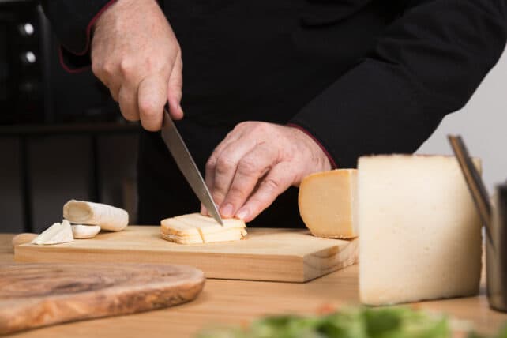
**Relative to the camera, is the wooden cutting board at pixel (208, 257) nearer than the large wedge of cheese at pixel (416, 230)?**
No

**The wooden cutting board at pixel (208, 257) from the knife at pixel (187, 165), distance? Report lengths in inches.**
7.5 in

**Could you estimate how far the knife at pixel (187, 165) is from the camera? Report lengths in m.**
1.290 m

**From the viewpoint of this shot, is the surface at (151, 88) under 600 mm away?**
No

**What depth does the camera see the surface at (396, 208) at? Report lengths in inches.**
38.0 in

